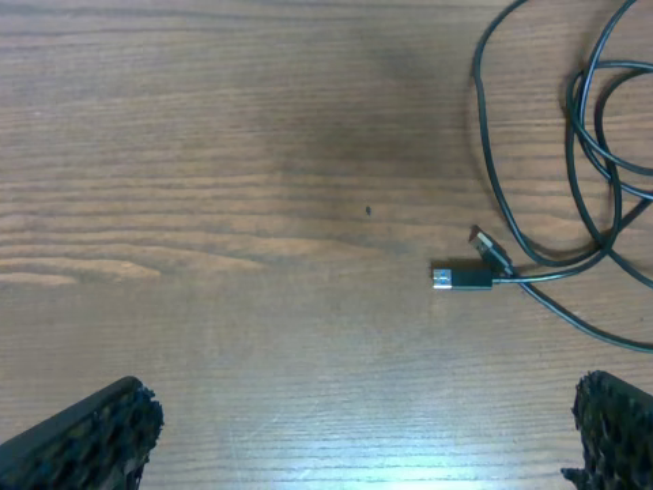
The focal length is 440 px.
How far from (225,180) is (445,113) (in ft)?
0.561

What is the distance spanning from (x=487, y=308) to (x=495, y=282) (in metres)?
0.019

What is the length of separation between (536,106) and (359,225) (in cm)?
16.1

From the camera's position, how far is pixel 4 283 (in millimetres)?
335

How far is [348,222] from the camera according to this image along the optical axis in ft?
1.041

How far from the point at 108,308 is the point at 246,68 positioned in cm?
20.4

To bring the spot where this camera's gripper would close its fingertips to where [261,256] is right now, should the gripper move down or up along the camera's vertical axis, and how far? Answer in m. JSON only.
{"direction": "up", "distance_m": 0.026}

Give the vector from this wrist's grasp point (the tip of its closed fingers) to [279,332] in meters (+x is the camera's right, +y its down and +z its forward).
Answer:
(-0.039, 0.027, 0.214)

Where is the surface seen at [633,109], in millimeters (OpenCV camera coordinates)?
(230, -102, 311)

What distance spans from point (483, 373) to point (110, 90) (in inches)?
13.69

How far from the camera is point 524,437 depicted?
280 millimetres

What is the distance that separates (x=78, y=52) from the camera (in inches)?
14.31

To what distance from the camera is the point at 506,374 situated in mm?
288

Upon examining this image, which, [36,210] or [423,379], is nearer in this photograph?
[423,379]

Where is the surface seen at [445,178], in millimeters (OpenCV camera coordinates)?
(87, -48, 316)

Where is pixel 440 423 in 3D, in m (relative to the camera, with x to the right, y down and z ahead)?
(0.076, 0.119, 0.287)

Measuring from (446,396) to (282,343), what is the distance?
117 mm

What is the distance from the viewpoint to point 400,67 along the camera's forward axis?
1.098 ft

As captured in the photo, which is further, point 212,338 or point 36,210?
point 36,210

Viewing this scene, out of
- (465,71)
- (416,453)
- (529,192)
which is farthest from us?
(465,71)

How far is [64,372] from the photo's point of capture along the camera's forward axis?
319 mm

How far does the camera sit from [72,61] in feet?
1.188

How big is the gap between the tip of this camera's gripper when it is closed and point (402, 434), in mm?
219

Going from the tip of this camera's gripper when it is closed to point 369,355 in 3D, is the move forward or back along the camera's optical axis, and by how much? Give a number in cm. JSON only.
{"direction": "forward", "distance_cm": 20.5}

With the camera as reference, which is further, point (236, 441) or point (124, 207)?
point (124, 207)

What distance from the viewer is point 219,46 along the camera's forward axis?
35.2 cm

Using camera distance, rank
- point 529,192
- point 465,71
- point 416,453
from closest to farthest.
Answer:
1. point 416,453
2. point 529,192
3. point 465,71
